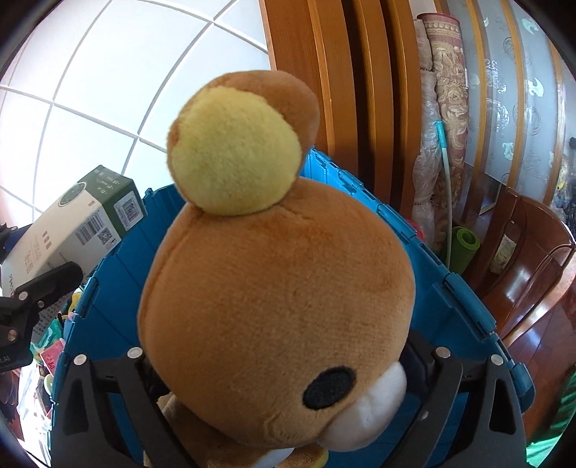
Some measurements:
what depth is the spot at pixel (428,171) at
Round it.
about 28 inches
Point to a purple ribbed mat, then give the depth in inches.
I can't find the purple ribbed mat in this picture.
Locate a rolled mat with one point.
(446,108)
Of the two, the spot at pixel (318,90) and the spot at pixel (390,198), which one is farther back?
the spot at pixel (390,198)
